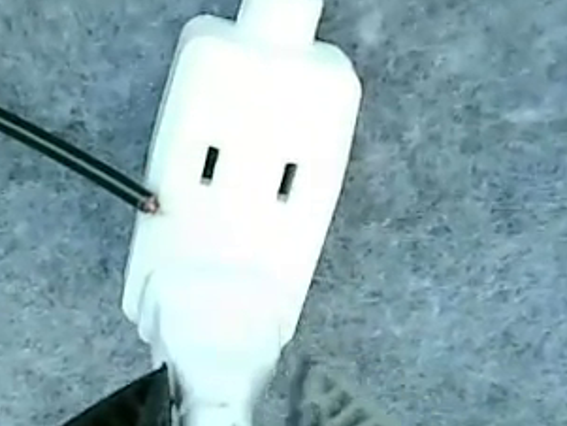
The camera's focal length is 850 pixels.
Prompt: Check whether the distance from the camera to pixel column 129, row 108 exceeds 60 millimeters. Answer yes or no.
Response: yes

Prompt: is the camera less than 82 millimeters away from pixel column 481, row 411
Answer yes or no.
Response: no

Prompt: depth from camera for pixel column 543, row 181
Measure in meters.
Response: 0.155

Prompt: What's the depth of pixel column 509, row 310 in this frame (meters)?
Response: 0.165

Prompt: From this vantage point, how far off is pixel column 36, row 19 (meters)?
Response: 0.140

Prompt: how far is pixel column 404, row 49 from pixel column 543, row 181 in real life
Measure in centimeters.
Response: 3.5

